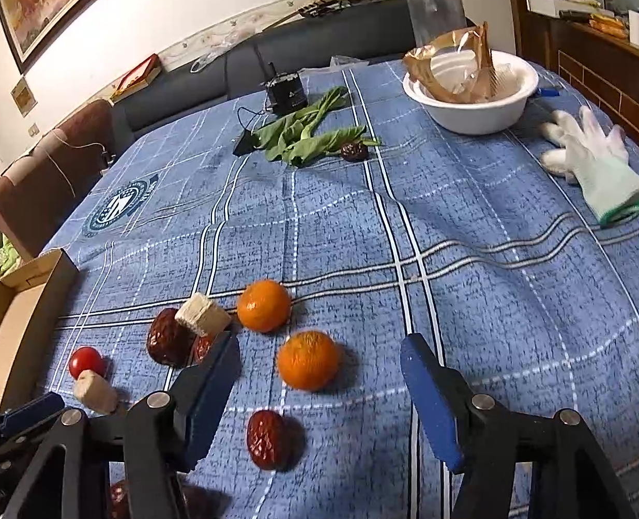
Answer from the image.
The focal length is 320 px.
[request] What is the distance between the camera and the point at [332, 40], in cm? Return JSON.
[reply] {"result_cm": 102.9}
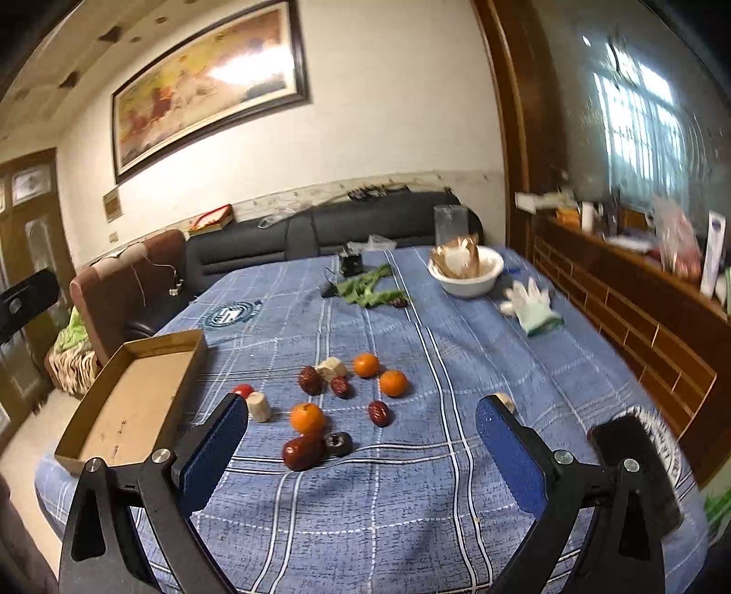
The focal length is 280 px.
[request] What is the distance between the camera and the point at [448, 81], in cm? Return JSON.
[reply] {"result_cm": 120.4}
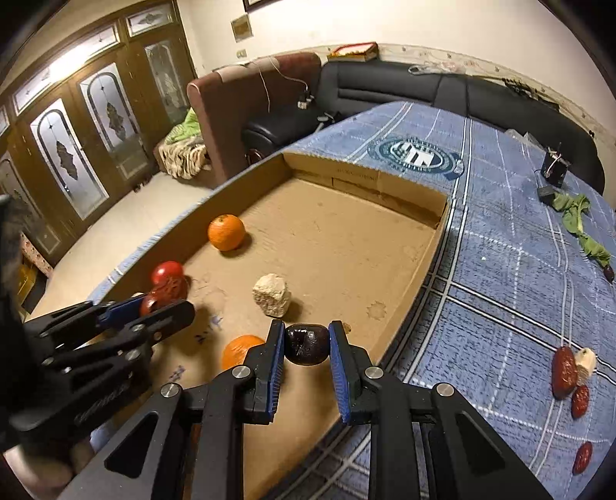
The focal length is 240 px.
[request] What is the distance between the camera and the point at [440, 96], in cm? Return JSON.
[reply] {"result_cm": 82.4}
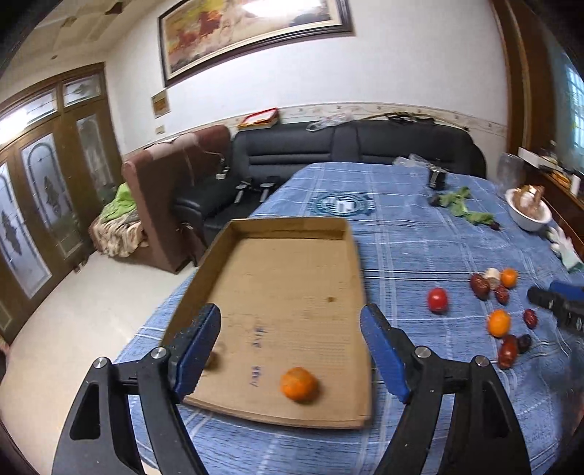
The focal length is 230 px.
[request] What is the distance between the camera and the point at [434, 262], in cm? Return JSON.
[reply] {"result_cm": 30.6}
